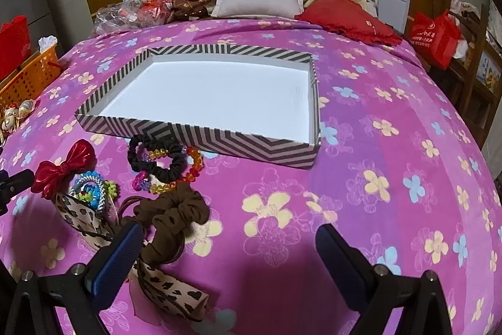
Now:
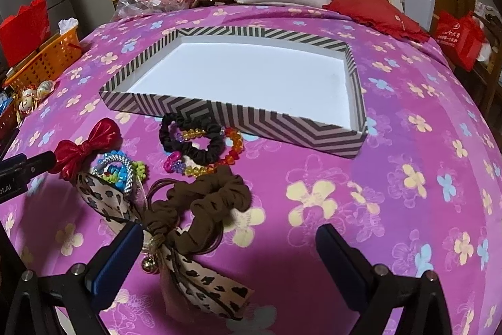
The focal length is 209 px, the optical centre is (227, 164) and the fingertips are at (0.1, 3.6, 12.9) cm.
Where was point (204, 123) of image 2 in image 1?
[166, 143]
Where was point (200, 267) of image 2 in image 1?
[162, 274]
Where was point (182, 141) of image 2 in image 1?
[148, 161]
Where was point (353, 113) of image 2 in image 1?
[311, 125]
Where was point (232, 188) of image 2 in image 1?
[190, 203]
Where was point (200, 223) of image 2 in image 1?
[161, 236]
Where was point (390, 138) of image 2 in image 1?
[352, 146]
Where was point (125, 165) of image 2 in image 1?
[98, 185]
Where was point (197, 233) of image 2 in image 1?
[159, 245]
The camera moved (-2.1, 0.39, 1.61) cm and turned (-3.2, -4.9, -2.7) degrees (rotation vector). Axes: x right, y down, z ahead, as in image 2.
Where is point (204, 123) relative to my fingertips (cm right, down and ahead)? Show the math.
In image 1: (166, 143)
Lens distortion: too large to triangulate
Depth by eye ≈ 20.1 cm
Right of the camera ≈ -2.3 cm
Down from the camera ≈ -4.1 cm
From the fingertips = (right, down, depth) − fingertips = (-2.3, -4.1, 20.1) − (0.1, 3.6, 12.9) = (-2.4, -7.7, 7.2) cm
Would the fingertips close on that exact spot? no
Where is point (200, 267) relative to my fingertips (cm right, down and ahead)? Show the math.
In image 1: (162, 274)
Lens distortion: too large to triangulate
Depth by eye ≈ 11.8 cm
Right of the camera ≈ -1.7 cm
Down from the camera ≈ 6.4 cm
From the fingertips = (right, down, depth) − fingertips = (-1.7, 6.4, 11.8) − (0.1, 3.6, 12.9) = (-1.8, 2.8, -1.1) cm
Would the fingertips close on that exact spot? no
